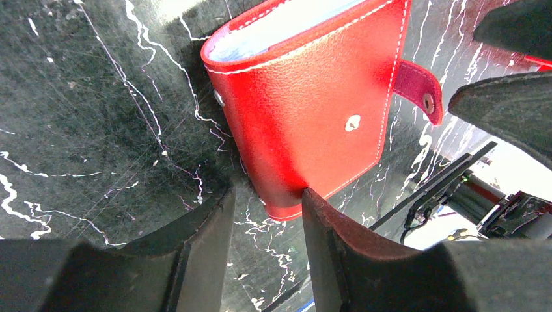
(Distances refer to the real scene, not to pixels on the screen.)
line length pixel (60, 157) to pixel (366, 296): 4 inches
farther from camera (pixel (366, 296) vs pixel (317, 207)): pixel (317, 207)
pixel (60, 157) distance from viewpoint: 4 inches
